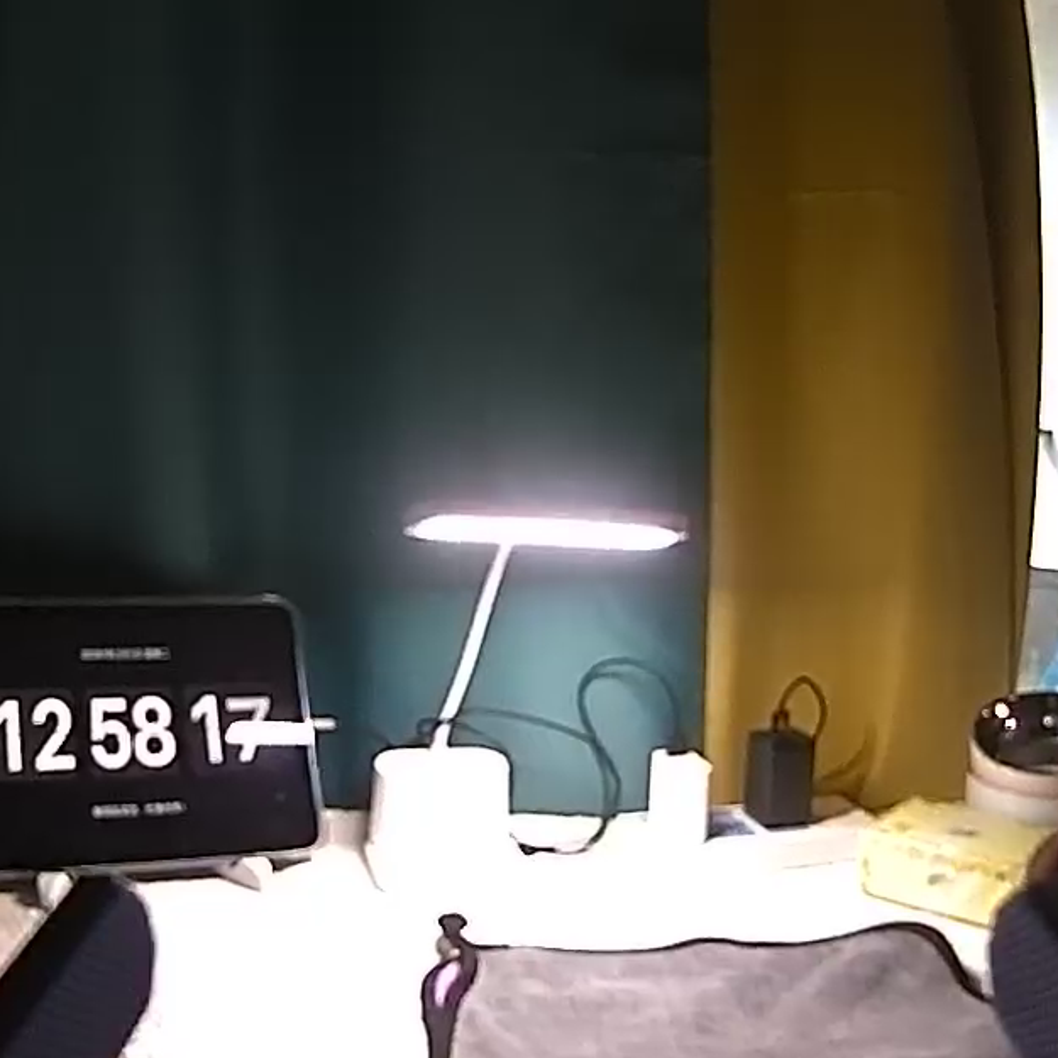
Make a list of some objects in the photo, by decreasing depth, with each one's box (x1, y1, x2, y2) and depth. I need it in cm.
- black power adapter: [741, 675, 828, 829]; 72.5 cm
- white desk lamp: [366, 511, 684, 889]; 68.0 cm

